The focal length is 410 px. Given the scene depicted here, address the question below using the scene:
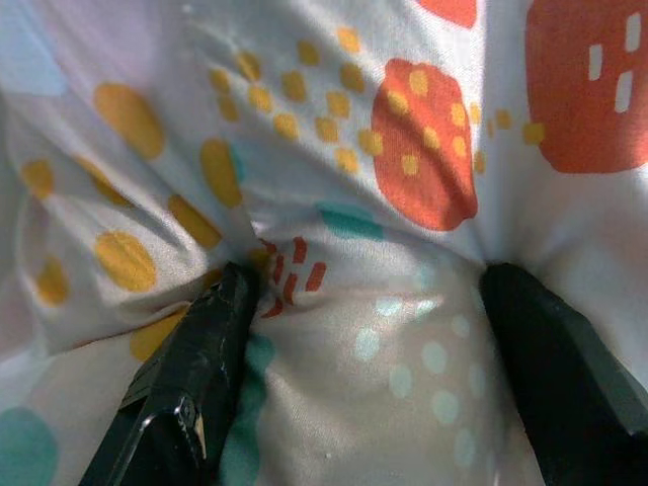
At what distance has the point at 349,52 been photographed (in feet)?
0.24

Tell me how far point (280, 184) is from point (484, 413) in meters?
0.06

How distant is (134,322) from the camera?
0.289 feet

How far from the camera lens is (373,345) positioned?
0.08 m

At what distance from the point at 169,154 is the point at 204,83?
18 mm

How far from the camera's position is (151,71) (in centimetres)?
7.5

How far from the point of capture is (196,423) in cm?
7.0

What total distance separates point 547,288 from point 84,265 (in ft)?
0.33

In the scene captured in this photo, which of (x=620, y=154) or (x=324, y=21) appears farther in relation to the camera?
(x=620, y=154)

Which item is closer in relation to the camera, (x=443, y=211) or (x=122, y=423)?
(x=122, y=423)

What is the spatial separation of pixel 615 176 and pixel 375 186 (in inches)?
2.14

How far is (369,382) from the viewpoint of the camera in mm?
75

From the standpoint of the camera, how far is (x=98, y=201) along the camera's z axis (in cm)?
8.8

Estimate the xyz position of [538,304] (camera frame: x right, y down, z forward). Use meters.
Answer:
(0.042, 0.012, 0.083)

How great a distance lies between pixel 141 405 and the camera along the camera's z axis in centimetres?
6.3

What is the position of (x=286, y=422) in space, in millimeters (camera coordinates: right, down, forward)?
(-8, 34, 78)

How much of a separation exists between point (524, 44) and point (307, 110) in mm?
45

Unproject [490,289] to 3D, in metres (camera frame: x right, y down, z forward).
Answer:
(0.036, 0.010, 0.092)

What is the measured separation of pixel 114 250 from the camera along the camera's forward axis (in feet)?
0.28

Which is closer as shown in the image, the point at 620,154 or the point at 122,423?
the point at 122,423
